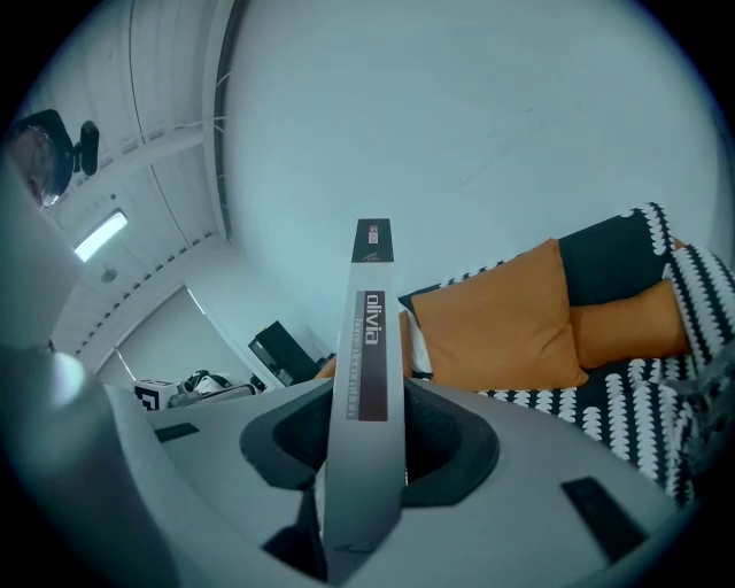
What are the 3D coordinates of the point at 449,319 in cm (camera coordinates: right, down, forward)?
(27.1, 8.5, 54.6)

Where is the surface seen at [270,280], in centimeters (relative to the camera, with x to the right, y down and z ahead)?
(-150.5, -21.0, 244.5)

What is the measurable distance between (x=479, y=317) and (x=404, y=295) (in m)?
0.47

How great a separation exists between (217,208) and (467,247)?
2.76 m

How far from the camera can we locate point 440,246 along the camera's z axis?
62.8 centimetres

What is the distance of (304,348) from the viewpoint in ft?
8.44

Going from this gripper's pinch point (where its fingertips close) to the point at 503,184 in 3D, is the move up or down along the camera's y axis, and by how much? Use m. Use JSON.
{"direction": "up", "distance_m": 0.371}

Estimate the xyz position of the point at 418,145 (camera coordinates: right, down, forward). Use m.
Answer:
(0.161, -0.481, 0.445)

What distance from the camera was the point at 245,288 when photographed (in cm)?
236.2

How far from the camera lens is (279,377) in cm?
209.1

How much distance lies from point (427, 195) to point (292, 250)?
1222 mm

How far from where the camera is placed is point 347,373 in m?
0.09

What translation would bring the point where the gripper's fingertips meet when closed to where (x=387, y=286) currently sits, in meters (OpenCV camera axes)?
(0.020, -0.058, 0.009)

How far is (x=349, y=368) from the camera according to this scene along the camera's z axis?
0.09 metres

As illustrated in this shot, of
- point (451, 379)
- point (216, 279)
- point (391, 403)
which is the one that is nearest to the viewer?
point (391, 403)

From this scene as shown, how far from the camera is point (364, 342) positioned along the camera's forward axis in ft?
0.33

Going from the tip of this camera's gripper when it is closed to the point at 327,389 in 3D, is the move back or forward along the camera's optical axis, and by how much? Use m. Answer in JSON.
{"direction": "back", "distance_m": 0.021}

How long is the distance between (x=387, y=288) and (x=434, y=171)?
0.57 meters

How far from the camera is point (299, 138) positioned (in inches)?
26.09

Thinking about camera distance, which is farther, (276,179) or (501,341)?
(276,179)

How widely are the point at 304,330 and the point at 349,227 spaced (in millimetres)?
2187

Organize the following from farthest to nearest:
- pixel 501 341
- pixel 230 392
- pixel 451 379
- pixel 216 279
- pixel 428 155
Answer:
pixel 216 279
pixel 451 379
pixel 428 155
pixel 501 341
pixel 230 392

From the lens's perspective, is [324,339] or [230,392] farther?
[324,339]

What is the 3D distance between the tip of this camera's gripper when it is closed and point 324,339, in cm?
257.5

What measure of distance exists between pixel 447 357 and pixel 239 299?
2.85 meters

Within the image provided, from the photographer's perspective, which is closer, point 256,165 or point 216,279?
point 256,165

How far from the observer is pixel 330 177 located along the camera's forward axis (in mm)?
724
